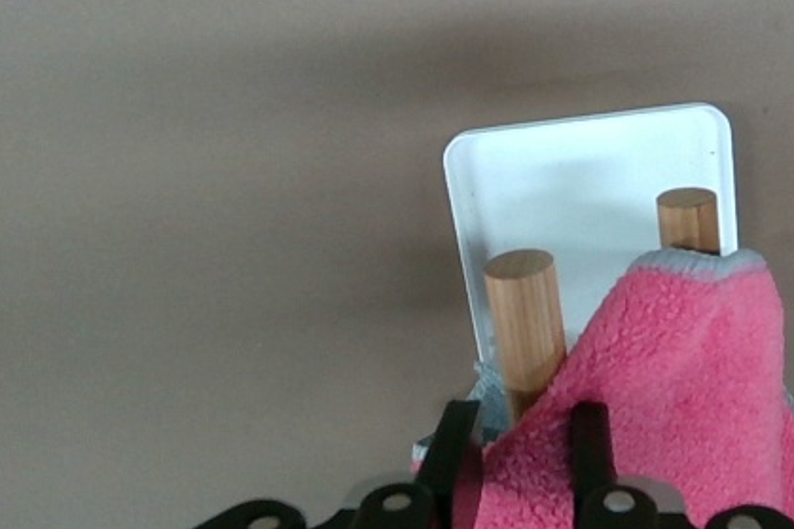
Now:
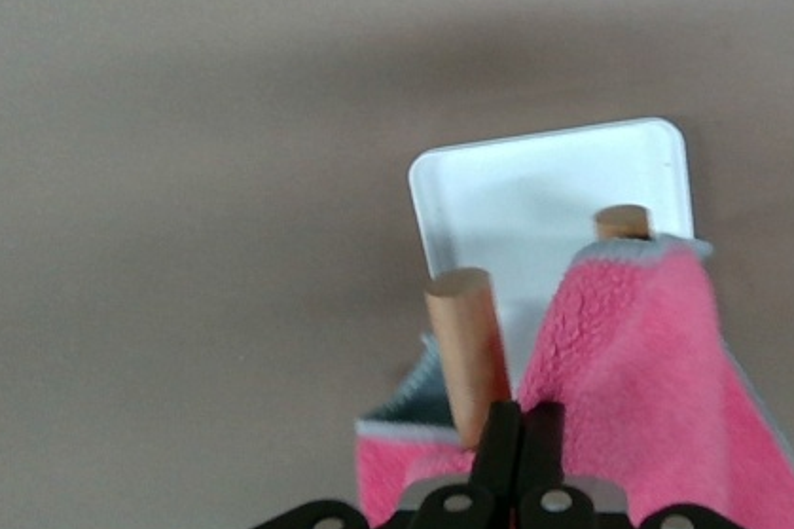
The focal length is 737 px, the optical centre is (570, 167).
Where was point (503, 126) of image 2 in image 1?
[542, 108]
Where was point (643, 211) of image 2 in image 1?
[709, 194]
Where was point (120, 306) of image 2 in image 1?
[134, 289]
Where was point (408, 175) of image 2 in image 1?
[442, 158]
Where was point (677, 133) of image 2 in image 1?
[724, 120]
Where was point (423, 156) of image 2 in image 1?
[458, 138]
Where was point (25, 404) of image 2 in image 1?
[32, 391]
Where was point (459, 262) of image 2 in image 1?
[491, 251]
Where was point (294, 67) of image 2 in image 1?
[325, 41]
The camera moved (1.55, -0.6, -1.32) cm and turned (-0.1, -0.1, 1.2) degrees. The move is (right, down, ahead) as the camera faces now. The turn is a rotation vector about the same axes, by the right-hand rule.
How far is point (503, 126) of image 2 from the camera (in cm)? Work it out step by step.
Same point in image 1: (542, 108)
Lens distortion: small
Corrected for the turn = (542, 108) rotated by (0.1, 0.1, -1.2) degrees = (542, 107)
Disparity in x = 542 - 503 = 39 px
Pixels from centre = 542 - 570 = -28 px
Depth = (focal length * move right - pixels from centre * move ahead) / disparity = (737 * 1.55 - (-28) * (-1.32)) / 39 = (1142.35 - 36.96) / 39 = 1105.39 / 39 = 28.3 cm
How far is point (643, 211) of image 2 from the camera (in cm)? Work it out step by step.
Same point in image 1: (709, 194)
Lens distortion: small
Corrected for the turn = (709, 194) rotated by (0.1, 0.1, -1.2) degrees = (711, 190)
Disparity in x = 711 - 643 = 68 px
Pixels from centre = 711 - 570 = 141 px
Depth = (focal length * move right - pixels from centre * move ahead) / disparity = (737 * 1.55 - 141 * (-1.32)) / 68 = (1142.35 - (-186.12)) / 68 = 1328.47 / 68 = 19.5 cm
